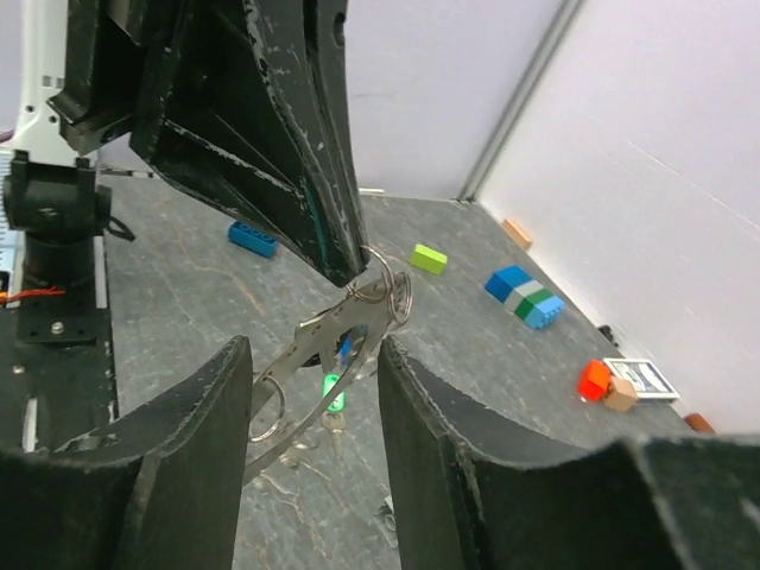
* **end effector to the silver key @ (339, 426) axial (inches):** 5.1
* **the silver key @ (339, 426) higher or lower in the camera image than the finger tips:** lower
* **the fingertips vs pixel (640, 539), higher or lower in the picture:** higher
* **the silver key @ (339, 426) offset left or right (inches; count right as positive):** 0.8
